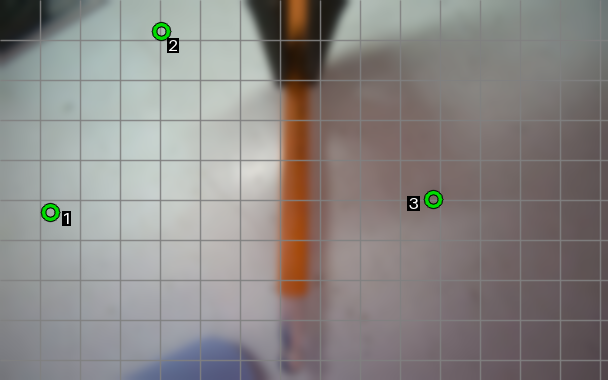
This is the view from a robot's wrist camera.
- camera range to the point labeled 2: 140 mm
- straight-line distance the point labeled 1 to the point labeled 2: 125 mm
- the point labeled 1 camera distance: 127 mm
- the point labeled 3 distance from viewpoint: 81 mm
